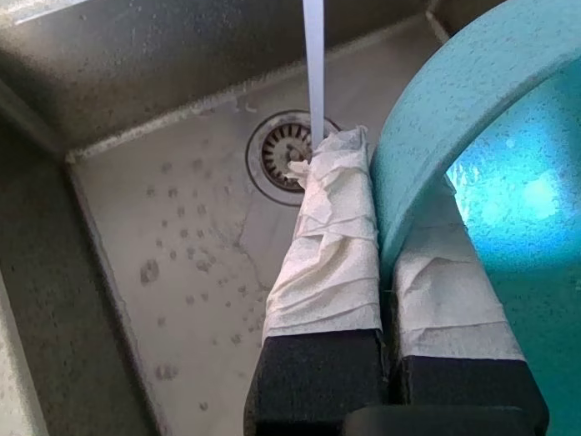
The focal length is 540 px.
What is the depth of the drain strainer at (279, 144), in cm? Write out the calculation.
Physical size ≈ 10.5 cm
Endpoints: (269, 197), (287, 111)
Size in pixels = sqrt((287 - 269)^2 + (197 - 111)^2) = 88 px
Depth = focal length * physical size / size in pixels = 540 * 10.5 / 88 = 64.4 cm
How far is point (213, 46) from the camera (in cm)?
55.7
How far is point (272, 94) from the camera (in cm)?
64.4
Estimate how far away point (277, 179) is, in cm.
60.7
